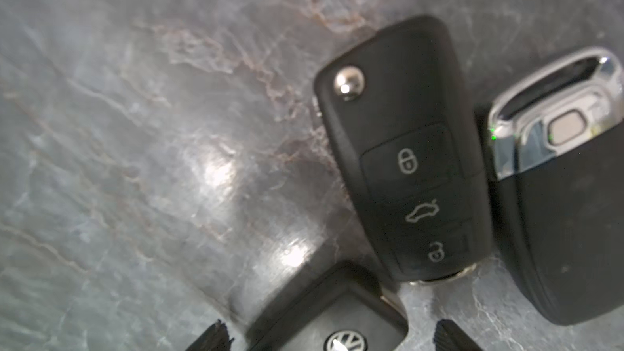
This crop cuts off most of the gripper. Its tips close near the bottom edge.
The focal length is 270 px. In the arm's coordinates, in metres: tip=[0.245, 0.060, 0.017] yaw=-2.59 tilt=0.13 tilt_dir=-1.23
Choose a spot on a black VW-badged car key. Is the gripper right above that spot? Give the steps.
Black VW-badged car key: pixel (313, 345)
Spot straight below the gripper: (331, 340)
Error right in the image ≈ -0.006 m
Error up in the image ≈ 0.009 m
Image right, in the arm's axes = (cos(yaw), sin(yaw)) = (cos(-2.59), sin(-2.59)) = (-0.852, -0.524)
Image up, in the arm's axes = (-sin(yaw), cos(yaw)) = (0.524, -0.852)
Move = error right × image right + error up × image up = -0.006 × (-0.852, -0.524) + 0.009 × (0.524, -0.852) = (0.010, -0.005) m
New position = tip + move = (0.245, 0.060) + (0.010, -0.005) = (0.255, 0.055) m
Distance to move = √(0.010² + (-0.005)²) = 0.011 m
Lined up (within 0.02 m)? 0.011 < 0.02, so yes
